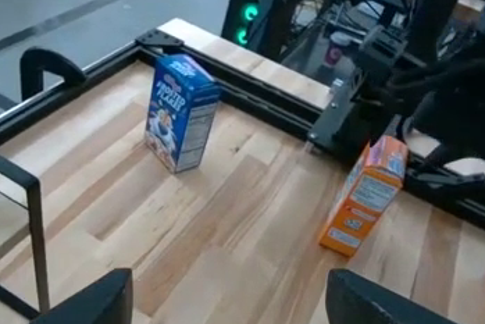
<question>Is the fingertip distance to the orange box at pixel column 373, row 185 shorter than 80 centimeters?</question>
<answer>yep</answer>
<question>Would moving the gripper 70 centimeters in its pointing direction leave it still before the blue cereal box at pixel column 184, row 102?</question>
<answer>nope</answer>
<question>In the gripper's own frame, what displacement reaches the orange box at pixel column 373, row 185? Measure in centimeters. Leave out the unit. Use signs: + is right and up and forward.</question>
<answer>(17.0, -7.5, 34.2)</answer>
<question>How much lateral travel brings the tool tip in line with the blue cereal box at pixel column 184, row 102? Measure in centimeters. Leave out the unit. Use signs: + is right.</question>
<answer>-2.3</answer>
